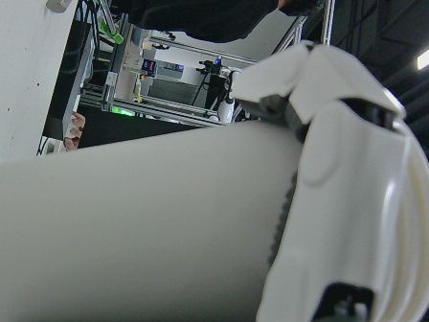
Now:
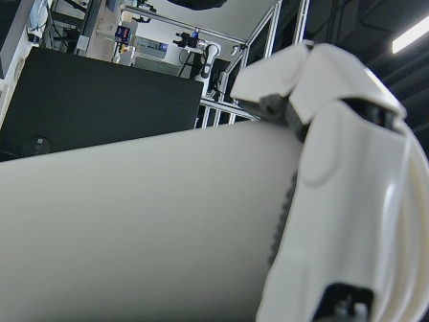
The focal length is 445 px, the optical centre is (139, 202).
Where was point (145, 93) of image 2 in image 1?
hidden
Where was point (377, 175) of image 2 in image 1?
moved
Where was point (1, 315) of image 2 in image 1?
moved
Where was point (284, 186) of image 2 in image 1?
moved
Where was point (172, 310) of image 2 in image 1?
moved
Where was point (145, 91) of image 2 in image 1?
hidden
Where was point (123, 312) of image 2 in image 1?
moved
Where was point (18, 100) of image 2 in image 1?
hidden
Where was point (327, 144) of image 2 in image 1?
moved
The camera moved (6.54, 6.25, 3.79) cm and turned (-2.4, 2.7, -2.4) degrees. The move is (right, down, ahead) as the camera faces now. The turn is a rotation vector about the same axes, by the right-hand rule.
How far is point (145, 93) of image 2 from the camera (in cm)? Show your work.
In image 1: hidden, so can't triangulate
Depth ≈ 75.2 cm
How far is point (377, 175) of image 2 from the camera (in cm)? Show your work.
In image 1: it moved, so can't triangulate
Depth ≈ 7.5 cm
